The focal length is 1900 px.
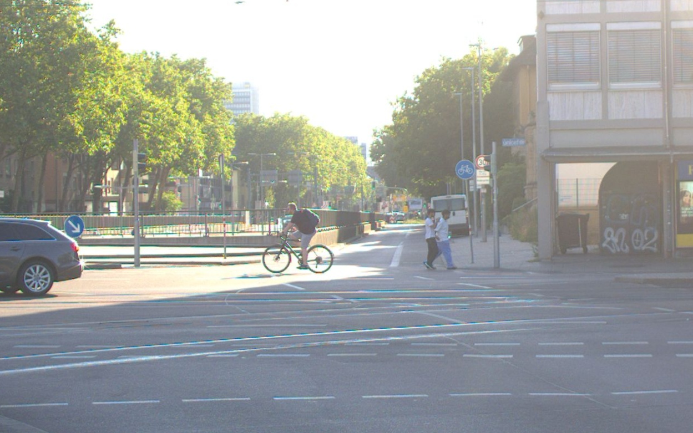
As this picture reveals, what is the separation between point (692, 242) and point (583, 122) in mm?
4670

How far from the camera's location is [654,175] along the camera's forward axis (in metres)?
59.3

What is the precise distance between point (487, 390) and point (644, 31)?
40.3m

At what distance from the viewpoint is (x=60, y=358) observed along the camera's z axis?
19.5 metres

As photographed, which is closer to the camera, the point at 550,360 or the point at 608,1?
the point at 550,360

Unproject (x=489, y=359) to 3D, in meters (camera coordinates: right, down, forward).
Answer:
(1.42, 1.42, 18.94)

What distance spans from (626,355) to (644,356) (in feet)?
1.32

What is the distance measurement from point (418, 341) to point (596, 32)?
35.3 m

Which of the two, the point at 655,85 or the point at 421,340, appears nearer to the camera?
the point at 421,340

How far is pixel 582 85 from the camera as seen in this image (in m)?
55.1

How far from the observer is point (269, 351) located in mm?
20176

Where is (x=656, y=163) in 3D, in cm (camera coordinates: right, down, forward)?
(972, -165, 5930)

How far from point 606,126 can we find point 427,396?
133 feet

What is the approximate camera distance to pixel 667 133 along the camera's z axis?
54873 mm

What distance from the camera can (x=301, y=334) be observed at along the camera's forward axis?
900 inches

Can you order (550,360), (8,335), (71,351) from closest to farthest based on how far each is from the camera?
1. (550,360)
2. (71,351)
3. (8,335)

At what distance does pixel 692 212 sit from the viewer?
179 feet

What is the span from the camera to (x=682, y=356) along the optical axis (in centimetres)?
1893

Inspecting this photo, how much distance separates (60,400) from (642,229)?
44.5 meters

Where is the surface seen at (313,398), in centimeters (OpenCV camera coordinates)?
(-27, 145, 1518)

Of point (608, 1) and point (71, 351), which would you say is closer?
point (71, 351)

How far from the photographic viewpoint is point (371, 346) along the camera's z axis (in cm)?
2058

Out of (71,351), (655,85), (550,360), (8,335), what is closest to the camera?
(550,360)
